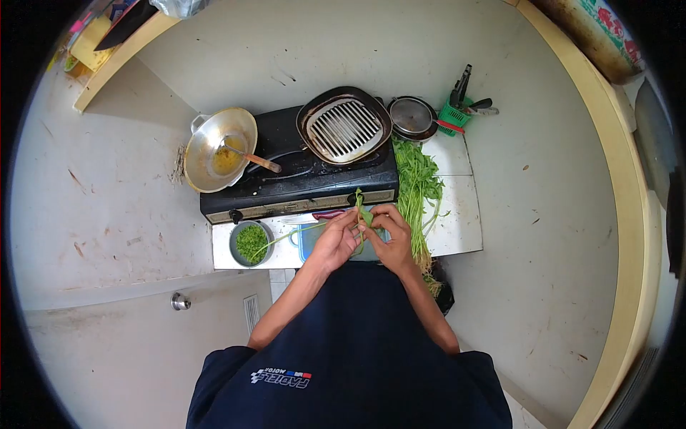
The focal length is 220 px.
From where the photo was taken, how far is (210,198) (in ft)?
2.208

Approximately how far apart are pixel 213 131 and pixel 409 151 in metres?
0.716

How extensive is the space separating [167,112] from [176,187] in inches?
10.85

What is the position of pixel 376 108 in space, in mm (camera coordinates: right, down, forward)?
(93, -373, 647)

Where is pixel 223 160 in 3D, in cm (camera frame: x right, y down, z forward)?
(-44.0, -21.8, 66.5)

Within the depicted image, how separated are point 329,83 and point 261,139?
31.1 cm

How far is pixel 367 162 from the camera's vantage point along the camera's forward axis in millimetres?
671

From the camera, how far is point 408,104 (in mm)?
750

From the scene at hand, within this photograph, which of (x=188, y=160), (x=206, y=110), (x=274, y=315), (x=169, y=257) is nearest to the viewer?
(x=274, y=315)

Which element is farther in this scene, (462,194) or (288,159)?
(462,194)

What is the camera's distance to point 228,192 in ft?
2.196

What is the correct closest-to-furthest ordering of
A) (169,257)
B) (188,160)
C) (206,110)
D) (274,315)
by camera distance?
(274,315) → (169,257) → (188,160) → (206,110)

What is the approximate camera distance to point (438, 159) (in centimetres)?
80.5

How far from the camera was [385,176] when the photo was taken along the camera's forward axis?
2.202ft

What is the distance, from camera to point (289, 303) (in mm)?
398

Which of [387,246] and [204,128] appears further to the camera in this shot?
[204,128]

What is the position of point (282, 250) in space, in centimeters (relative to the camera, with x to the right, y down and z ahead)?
(-23.8, 10.3, 77.5)

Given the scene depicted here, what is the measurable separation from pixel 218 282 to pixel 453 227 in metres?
1.080

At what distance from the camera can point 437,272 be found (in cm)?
115.7

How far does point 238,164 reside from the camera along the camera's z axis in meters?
0.658

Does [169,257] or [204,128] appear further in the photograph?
[204,128]

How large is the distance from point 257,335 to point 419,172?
702 millimetres

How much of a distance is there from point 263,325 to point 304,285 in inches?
5.00
